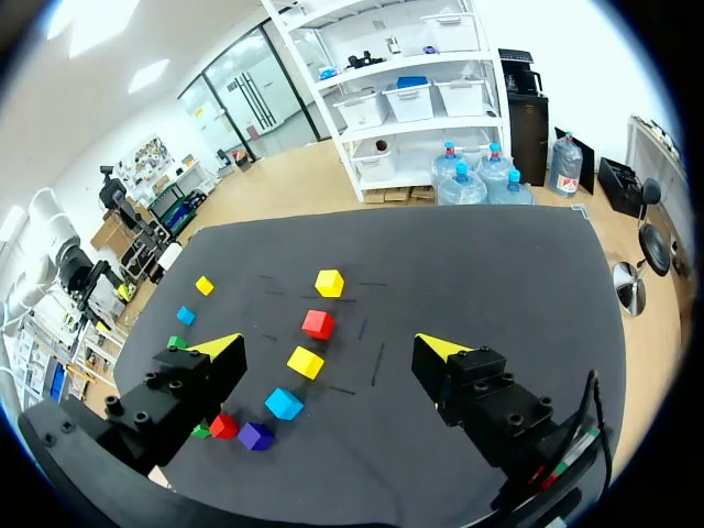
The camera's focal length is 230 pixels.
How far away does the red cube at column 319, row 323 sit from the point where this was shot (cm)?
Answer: 29.7 cm.
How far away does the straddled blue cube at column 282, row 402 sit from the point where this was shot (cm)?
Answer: 23.5 cm.
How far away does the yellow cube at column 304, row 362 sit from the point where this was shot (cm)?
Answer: 26.6 cm.
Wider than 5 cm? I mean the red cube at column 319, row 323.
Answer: Nope.
